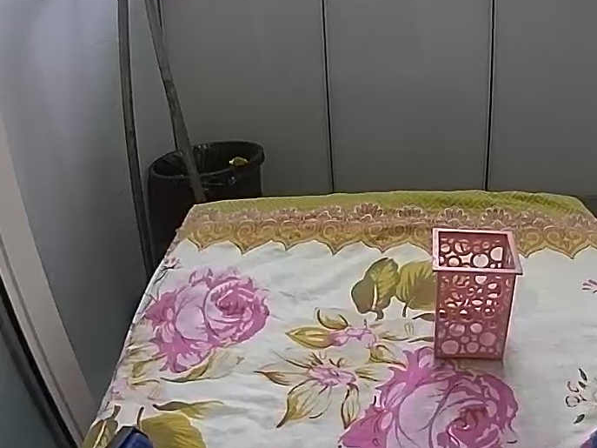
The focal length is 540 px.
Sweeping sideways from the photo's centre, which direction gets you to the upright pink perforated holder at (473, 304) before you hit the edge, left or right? right
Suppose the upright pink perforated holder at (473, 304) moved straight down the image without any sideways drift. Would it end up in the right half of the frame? yes
